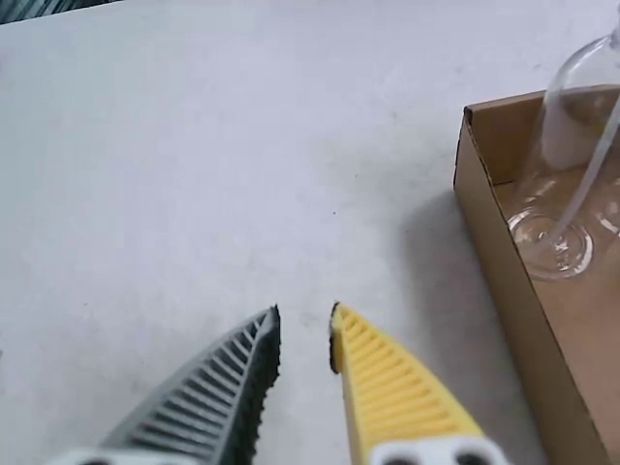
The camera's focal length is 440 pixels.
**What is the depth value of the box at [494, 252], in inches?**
7.0 in.

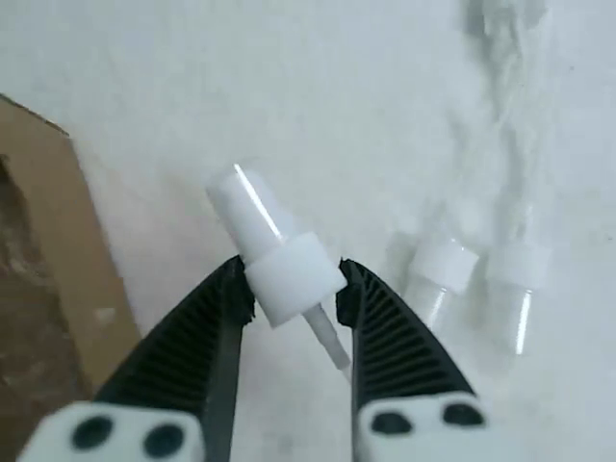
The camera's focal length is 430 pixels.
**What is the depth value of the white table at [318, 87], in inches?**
7.8 in.

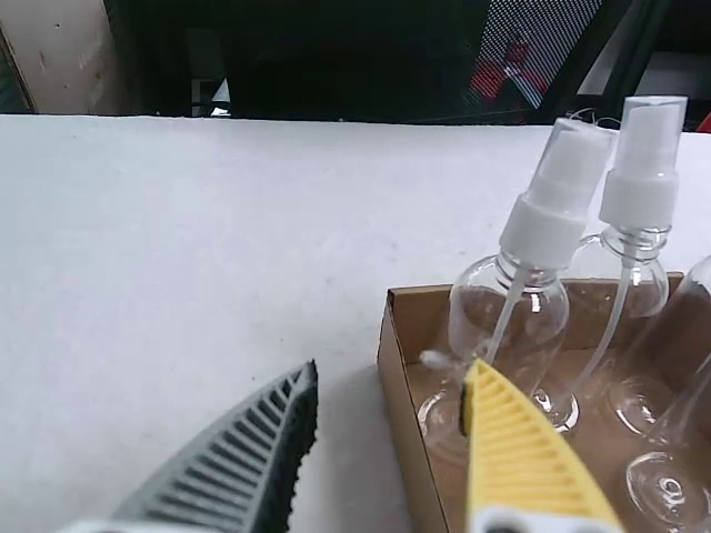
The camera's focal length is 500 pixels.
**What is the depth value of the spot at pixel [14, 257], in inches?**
12.1 in.

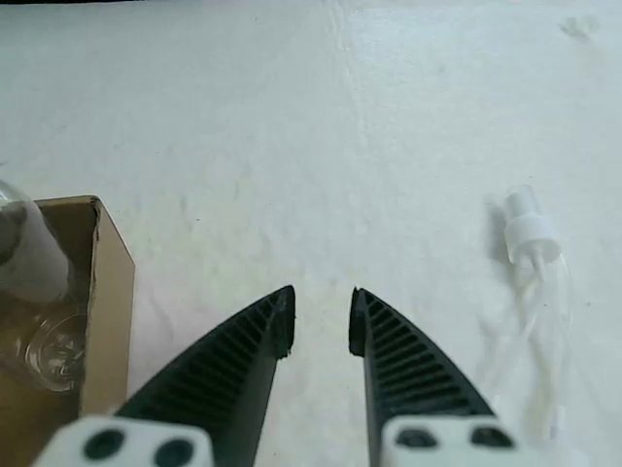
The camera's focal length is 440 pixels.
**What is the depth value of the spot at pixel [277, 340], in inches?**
4.7 in.

